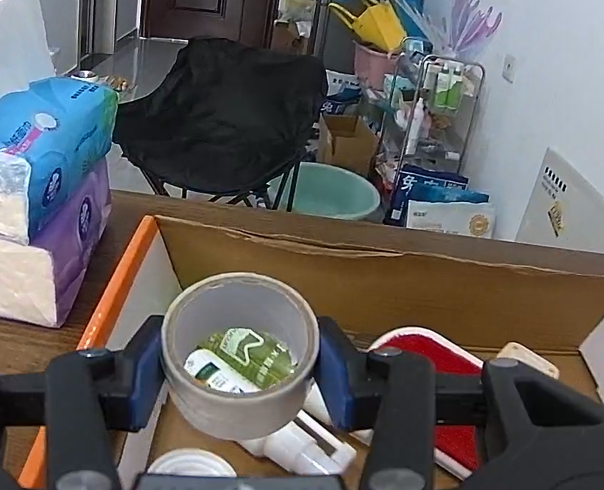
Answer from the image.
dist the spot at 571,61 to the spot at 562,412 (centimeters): 146.4
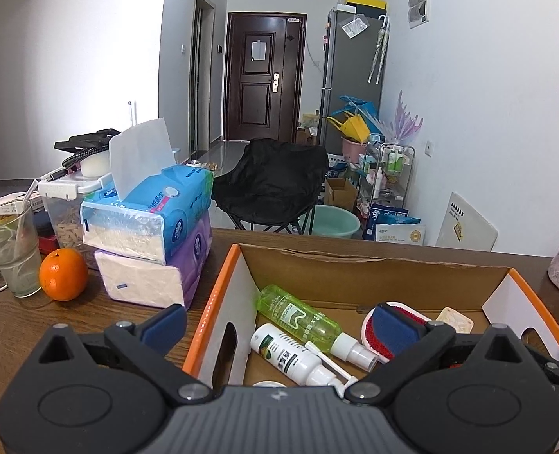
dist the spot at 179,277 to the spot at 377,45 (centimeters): 286.8
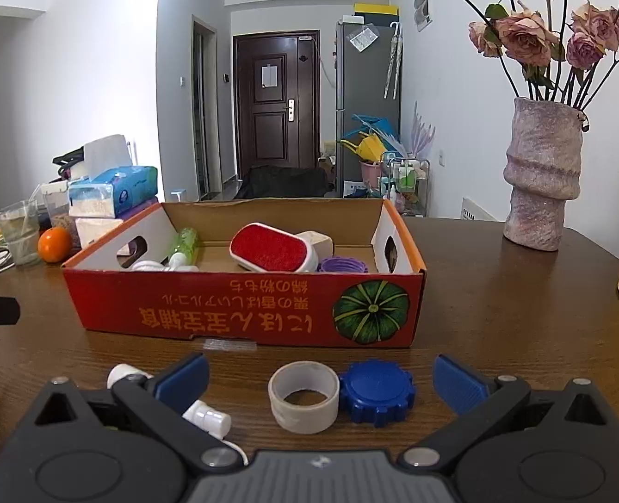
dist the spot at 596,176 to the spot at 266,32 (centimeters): 456.6
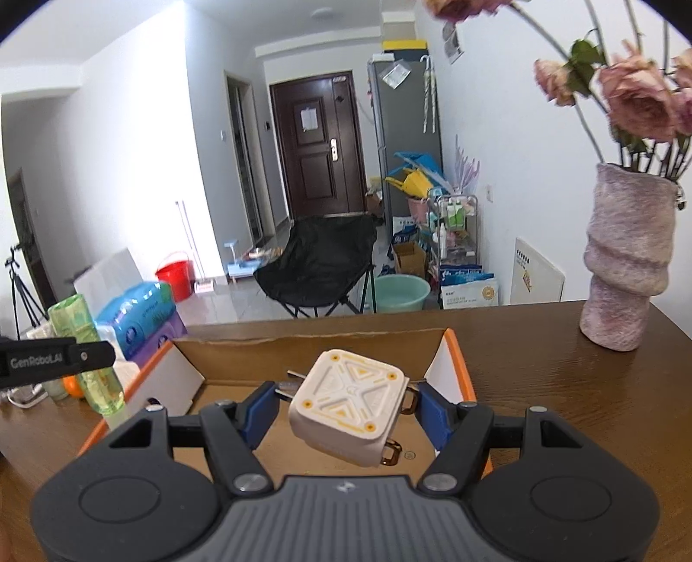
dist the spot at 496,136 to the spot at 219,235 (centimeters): 230.8
